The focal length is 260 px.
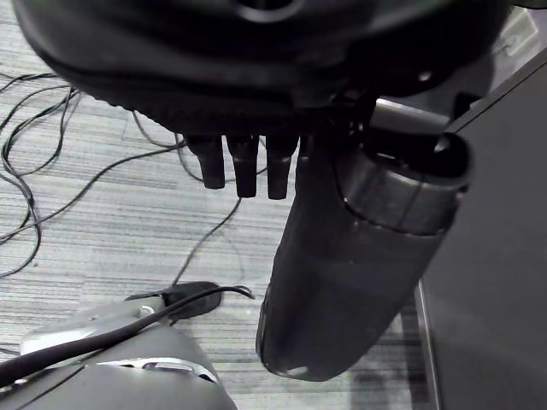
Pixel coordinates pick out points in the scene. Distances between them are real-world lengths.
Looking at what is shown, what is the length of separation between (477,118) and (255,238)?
0.501m

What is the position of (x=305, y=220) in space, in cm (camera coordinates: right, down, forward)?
(0.5, 0.2, 7.1)

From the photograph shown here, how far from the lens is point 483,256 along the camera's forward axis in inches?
11.82

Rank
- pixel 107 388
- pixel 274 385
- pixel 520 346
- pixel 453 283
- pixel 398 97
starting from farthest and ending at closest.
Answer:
pixel 274 385, pixel 453 283, pixel 520 346, pixel 107 388, pixel 398 97

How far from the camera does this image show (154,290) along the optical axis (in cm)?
57.9

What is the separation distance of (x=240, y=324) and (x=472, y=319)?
45.3cm

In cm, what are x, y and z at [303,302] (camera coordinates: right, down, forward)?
(0.5, 2.7, 8.1)

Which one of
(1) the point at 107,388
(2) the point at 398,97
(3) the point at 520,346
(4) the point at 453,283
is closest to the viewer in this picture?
(2) the point at 398,97

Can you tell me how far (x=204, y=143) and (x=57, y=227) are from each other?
2.230ft

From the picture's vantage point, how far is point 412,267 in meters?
0.067

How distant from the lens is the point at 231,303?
60.5 centimetres

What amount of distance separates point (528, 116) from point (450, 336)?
0.266 meters

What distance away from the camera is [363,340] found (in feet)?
0.278

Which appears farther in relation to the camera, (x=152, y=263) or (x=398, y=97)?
(x=152, y=263)

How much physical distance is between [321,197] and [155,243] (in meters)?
0.638

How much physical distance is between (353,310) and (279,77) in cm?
6.4

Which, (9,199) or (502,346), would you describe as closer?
(502,346)

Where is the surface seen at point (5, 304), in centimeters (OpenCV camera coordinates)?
(-57.4, 18.3, 51.6)

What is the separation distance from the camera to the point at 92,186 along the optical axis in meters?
0.623

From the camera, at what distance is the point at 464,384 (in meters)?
0.307

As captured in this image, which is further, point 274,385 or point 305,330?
point 274,385

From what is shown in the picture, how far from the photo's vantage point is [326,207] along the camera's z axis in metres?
0.065

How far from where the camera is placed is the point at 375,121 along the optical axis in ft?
0.176
